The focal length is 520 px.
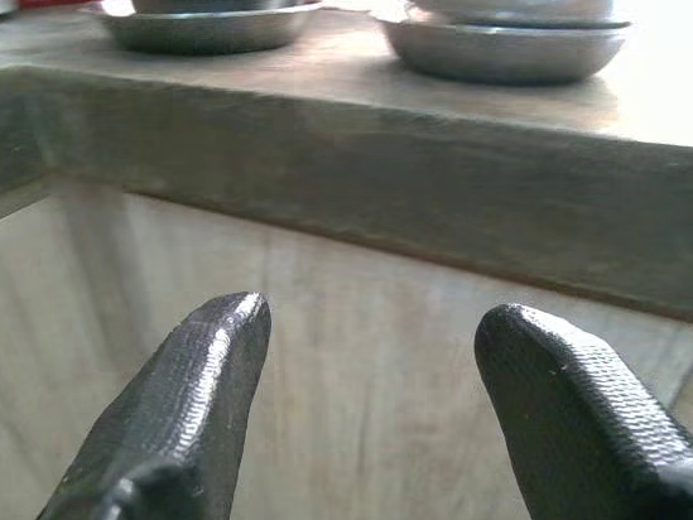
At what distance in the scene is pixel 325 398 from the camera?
1.386 feet

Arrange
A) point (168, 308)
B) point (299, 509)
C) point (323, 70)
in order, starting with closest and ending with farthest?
point (323, 70) → point (168, 308) → point (299, 509)

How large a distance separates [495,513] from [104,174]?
1.294 feet

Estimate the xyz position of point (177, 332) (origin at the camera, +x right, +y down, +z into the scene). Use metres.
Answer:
(-0.026, 0.011, 0.077)

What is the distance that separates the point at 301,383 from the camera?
1.392ft

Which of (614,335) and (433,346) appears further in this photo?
(433,346)

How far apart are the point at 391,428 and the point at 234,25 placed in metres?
0.320

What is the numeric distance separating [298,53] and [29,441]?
1.269 feet

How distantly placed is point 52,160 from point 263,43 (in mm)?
180

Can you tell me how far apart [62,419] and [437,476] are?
0.331 metres

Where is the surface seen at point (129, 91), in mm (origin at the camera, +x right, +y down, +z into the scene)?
(-133, -103, 315)

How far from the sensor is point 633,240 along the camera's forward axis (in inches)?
9.21

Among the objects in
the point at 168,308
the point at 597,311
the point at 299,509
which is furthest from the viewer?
the point at 299,509

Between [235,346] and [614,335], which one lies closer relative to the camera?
[235,346]

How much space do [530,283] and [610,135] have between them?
8.5cm

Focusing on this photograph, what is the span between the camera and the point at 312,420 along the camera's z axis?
17.54 inches

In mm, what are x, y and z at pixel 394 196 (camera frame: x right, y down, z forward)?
(25, -33, 273)

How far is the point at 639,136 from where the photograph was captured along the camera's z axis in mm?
219

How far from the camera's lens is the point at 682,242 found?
226 millimetres

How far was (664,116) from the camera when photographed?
9.68 inches

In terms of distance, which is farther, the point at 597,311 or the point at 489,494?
the point at 489,494

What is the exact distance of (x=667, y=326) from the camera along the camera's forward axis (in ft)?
0.871

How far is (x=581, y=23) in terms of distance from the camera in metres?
0.271
